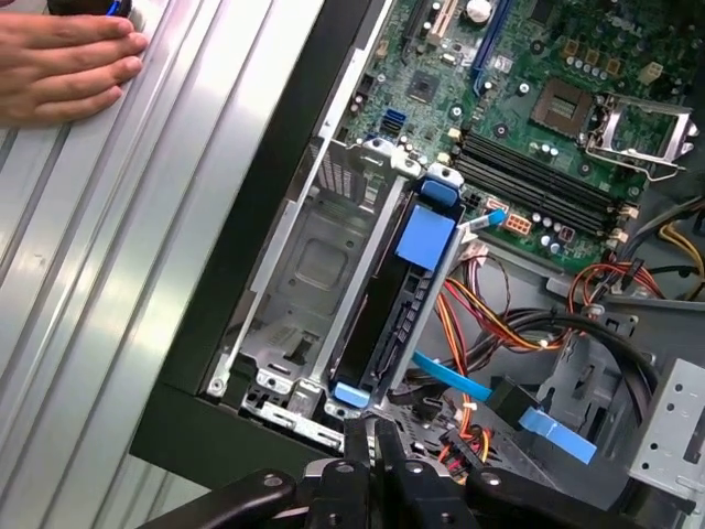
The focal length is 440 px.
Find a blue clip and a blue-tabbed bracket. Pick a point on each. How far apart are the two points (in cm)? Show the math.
Blue clip: at (350, 393), depth ≈ 20.2 cm
Blue-tabbed bracket: at (426, 234), depth ≈ 20.8 cm
Offset in the image plane ≈ 8.3 cm
Depth offset = 20.8 - 20.2 = 0.6 cm
Total distance = sqrt(offset in the image plane^2 + depth offset^2) = sqrt(8.3^2 + 0.6^2) = 8.3 cm
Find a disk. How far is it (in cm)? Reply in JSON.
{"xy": [386, 320], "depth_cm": 21.1}
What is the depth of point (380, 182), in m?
0.252
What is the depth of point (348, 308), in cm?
21.1
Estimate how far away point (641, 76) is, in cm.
34.7
